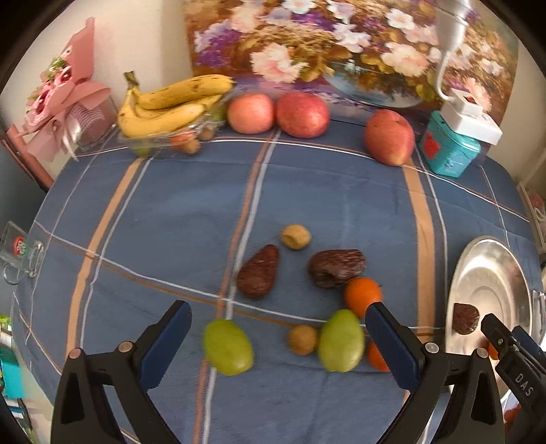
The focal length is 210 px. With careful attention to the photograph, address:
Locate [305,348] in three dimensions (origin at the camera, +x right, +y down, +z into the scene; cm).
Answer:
(2.3, 8.6, 14.8)

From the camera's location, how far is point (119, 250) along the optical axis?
0.688 feet

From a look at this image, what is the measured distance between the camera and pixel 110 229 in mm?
224

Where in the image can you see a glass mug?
(20, 252)

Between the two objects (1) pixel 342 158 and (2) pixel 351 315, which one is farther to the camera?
(1) pixel 342 158

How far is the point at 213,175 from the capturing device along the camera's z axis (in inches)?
9.75

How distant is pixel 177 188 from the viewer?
244mm

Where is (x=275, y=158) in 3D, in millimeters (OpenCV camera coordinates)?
(-1, -103, 253)

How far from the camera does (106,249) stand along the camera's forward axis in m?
0.211

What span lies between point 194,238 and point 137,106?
26.8 cm

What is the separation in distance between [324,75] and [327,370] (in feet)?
1.212

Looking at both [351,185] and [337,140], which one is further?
[337,140]

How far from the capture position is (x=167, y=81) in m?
0.311

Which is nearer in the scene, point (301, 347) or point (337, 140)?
point (301, 347)

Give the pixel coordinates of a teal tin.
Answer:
(448, 150)

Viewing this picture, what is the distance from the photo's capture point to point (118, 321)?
17.2 cm

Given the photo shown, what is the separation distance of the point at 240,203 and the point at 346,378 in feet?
0.681

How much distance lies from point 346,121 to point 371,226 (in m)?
0.201

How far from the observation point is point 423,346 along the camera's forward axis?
61 millimetres
